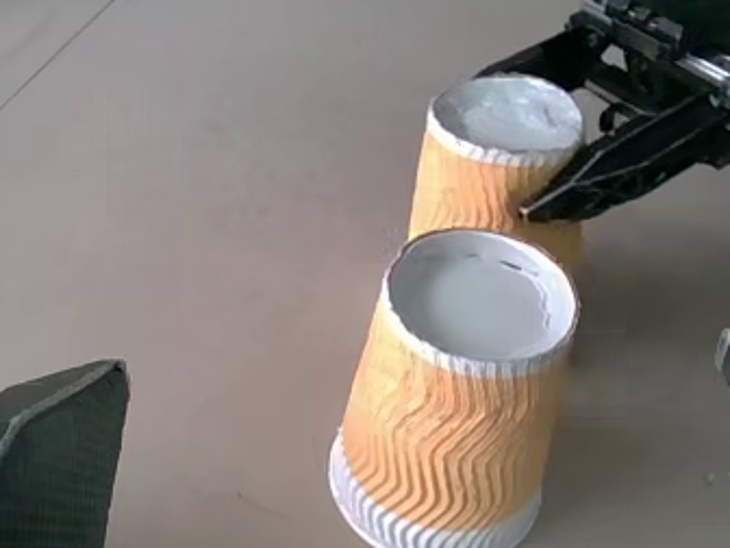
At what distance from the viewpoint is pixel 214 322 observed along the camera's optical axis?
31.9 centimetres

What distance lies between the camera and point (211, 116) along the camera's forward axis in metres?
0.41

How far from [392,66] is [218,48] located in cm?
9.1

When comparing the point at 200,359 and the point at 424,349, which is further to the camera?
the point at 200,359

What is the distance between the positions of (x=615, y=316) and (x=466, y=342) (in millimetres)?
139

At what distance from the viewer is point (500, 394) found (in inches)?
8.38

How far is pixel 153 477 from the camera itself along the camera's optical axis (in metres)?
0.27

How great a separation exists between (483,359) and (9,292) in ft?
0.65

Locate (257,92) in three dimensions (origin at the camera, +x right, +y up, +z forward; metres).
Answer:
(-0.053, 0.089, 0.433)

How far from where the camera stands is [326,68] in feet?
1.48

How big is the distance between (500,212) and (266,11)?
0.854ft

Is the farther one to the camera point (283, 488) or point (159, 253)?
point (159, 253)

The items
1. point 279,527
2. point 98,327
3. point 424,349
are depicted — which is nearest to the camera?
point 424,349

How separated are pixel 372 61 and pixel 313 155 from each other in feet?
0.29

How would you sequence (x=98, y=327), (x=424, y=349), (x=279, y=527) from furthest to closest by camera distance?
(x=98, y=327) → (x=279, y=527) → (x=424, y=349)

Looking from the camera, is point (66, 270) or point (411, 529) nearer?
point (411, 529)

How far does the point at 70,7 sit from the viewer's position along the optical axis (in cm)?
47.9

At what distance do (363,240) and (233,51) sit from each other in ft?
0.52

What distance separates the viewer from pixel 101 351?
0.30 meters

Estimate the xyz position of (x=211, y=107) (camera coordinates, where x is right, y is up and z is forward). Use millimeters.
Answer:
(-74, 79, 421)

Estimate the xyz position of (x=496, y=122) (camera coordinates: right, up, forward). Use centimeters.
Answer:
(4.3, 4.9, 28.7)

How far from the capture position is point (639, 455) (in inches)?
11.35

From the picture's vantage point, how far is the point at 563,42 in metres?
0.33
